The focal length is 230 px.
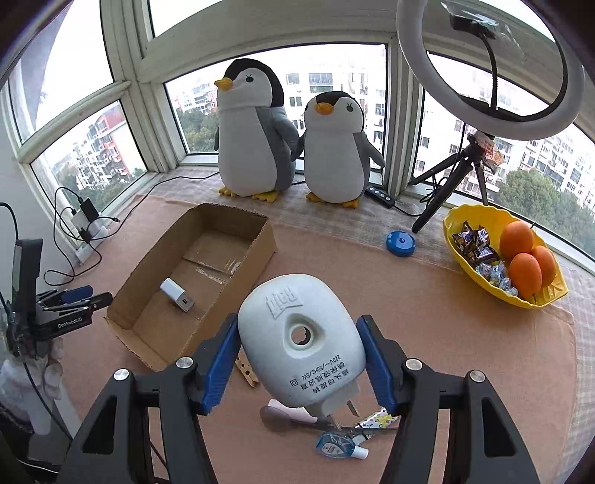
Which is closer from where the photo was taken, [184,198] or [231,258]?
[231,258]

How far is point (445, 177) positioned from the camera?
32.1cm

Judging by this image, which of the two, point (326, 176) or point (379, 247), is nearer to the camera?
point (379, 247)

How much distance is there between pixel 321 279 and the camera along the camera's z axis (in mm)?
328

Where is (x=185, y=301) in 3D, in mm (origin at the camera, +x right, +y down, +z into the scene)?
(-163, 61, 300)

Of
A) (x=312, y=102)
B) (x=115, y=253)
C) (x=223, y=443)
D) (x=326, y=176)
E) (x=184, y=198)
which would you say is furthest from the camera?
(x=184, y=198)

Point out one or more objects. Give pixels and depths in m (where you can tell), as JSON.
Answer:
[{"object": "wooden clothespin", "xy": [247, 370]}, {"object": "yellow bowl", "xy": [466, 266], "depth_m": 0.259}, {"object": "ring light", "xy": [487, 67]}, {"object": "blue correction-tape dispenser", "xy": [332, 445], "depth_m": 0.173}, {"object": "blue round disc", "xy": [401, 242], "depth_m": 0.342}, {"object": "tabletop", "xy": [446, 335], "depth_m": 0.247}]

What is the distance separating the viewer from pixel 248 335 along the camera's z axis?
0.310 ft

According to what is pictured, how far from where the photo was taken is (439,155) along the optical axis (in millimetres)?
367

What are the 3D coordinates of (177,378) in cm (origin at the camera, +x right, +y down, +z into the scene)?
(-4.2, 4.1, 6.4)

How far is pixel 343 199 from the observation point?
0.414 metres

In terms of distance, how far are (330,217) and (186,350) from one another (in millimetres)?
319

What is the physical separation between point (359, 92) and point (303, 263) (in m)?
0.347

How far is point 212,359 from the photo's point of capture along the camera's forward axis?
3.04 inches

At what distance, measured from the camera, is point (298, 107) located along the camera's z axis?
0.415 meters

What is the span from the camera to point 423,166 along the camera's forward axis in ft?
1.316

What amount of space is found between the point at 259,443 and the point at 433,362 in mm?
227

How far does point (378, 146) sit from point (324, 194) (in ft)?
0.529
